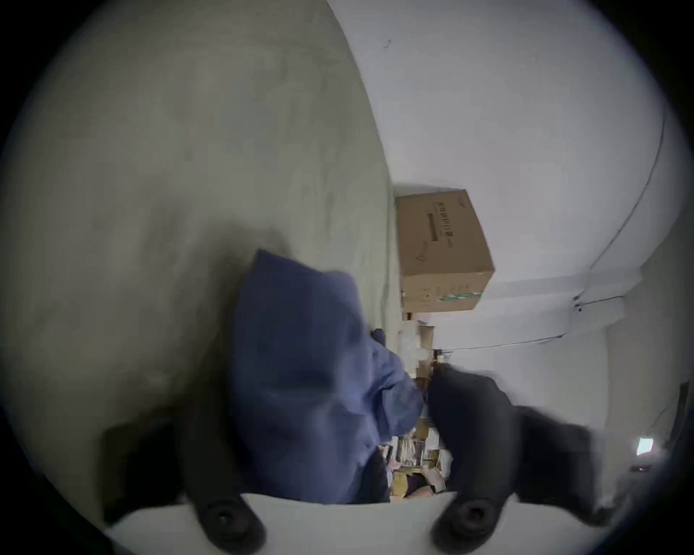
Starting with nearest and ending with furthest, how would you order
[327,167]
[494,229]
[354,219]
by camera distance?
[327,167], [354,219], [494,229]

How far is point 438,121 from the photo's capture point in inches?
30.38

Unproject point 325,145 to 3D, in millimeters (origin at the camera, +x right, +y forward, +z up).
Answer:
(-22, 184, 137)

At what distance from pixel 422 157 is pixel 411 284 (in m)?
0.726

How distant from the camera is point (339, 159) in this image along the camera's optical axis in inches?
8.84

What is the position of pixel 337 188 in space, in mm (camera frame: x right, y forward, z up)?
(-11, 208, 98)

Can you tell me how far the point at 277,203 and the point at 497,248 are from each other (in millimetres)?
2004

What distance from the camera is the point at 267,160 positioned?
10.0cm

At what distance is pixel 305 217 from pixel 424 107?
1.056 metres

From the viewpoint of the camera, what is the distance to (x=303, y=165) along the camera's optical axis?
0.139m

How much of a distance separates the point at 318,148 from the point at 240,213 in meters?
0.126

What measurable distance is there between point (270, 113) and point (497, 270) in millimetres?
2334

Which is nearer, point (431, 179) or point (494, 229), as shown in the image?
point (431, 179)

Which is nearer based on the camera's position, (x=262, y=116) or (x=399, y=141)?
(x=262, y=116)

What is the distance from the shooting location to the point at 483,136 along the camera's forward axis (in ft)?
2.531

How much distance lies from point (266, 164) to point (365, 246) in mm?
227

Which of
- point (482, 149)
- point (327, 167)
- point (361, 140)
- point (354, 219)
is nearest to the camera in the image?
point (327, 167)

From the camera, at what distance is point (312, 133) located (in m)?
0.156

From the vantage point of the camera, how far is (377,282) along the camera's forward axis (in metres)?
0.399

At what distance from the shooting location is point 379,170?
629mm

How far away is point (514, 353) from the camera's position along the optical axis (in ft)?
8.039

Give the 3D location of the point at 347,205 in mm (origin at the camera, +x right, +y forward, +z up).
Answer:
(1, 241, 90)

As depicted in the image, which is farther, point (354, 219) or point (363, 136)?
point (363, 136)
